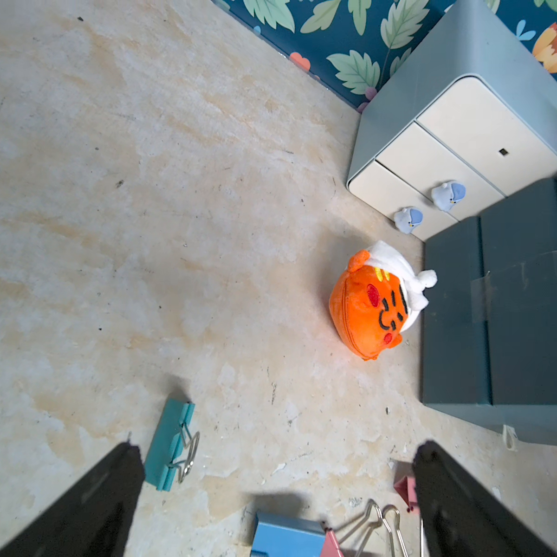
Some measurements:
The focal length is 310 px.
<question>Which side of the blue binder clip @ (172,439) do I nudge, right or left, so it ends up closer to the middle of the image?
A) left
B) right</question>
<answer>A</answer>
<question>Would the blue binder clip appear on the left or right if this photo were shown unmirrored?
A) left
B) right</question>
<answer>A</answer>
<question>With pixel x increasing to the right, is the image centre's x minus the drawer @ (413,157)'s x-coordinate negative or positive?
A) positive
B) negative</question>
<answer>B</answer>
